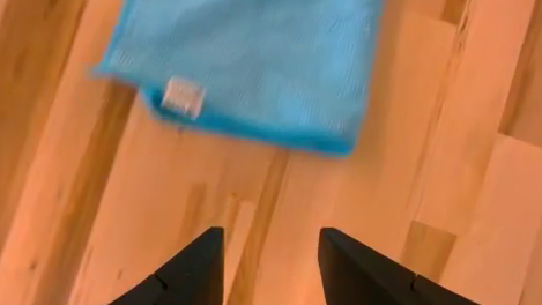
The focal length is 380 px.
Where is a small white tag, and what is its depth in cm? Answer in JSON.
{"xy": [179, 97], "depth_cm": 22.2}
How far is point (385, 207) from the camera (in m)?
0.23
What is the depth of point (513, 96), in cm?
23.6
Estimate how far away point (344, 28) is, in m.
0.23
